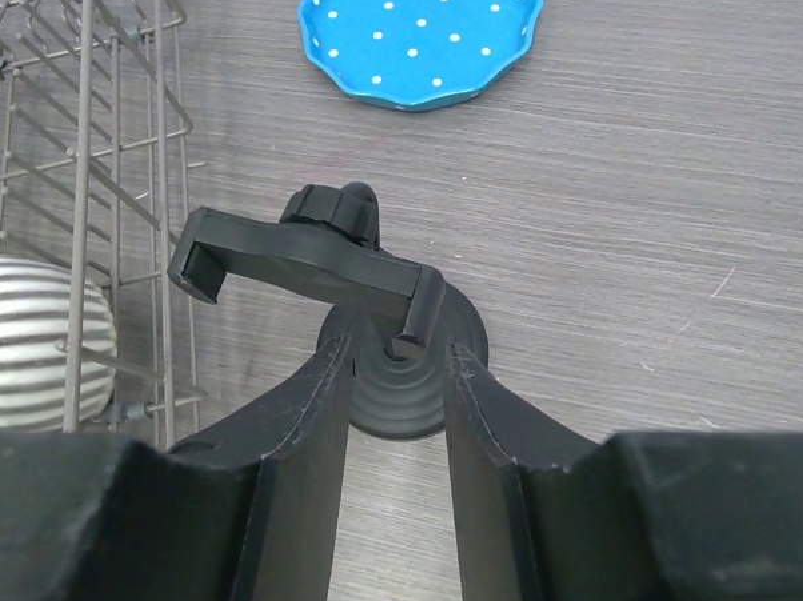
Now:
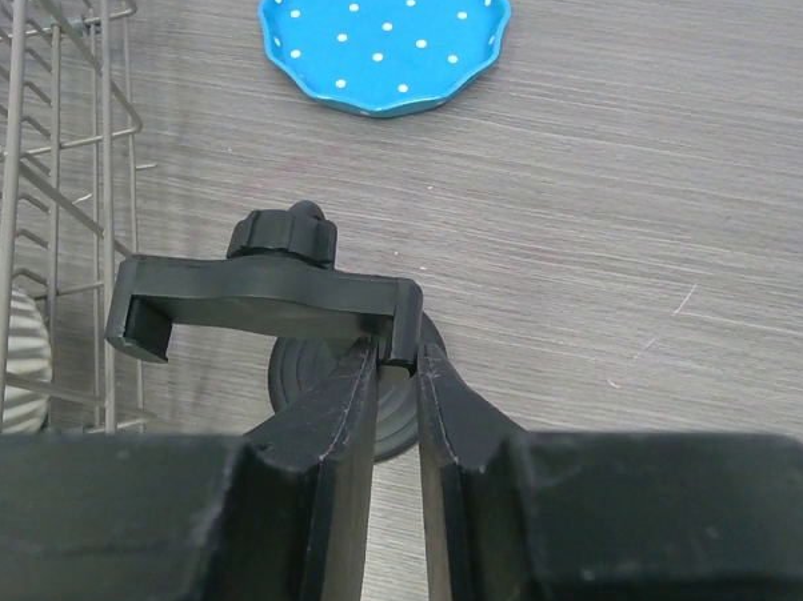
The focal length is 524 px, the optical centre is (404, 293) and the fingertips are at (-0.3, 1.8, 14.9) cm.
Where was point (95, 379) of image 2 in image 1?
[154, 361]
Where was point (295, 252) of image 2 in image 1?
[337, 226]
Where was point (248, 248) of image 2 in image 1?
[297, 216]
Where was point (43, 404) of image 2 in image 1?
[110, 381]
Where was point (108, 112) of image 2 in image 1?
[163, 115]
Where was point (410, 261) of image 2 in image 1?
[445, 250]
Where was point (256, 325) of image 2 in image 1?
[295, 286]
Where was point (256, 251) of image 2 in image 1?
[304, 220]
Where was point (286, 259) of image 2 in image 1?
[328, 231]
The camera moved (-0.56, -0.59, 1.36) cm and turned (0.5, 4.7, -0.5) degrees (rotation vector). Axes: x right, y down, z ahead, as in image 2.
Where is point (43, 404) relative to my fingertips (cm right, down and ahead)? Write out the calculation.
Match in image 1: (110, 381)
Lens distortion: small, but the shift is too small to rely on once the turn is undone
Depth by eye ≈ 25.1 cm
Right of the camera ≈ -17.6 cm
Down from the camera ≈ 5.4 cm
Offset = (right, down, depth) − fingertips = (-17.6, 5.4, 25.1) − (-0.3, 1.8, 14.9) = (-17.3, 3.6, 10.2) cm
Between the fingers? no
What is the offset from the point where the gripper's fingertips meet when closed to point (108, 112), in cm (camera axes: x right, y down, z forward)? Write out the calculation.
Match in image 1: (163, 115)
Lens distortion: small
Corrected for the turn = (163, 115) rotated by (-0.5, -4.7, 0.5) degrees = (111, 110)
Disparity in x = 111 − 108 = 3 px, too small to triangulate
Depth by eye ≈ 28.8 cm
Right of the camera ≈ -16.5 cm
Down from the camera ≈ -10.1 cm
Offset = (right, down, depth) − fingertips = (-16.5, -10.1, 28.8) − (-0.3, 1.8, 14.9) = (-16.2, -11.9, 13.9) cm
Between the fingers? no
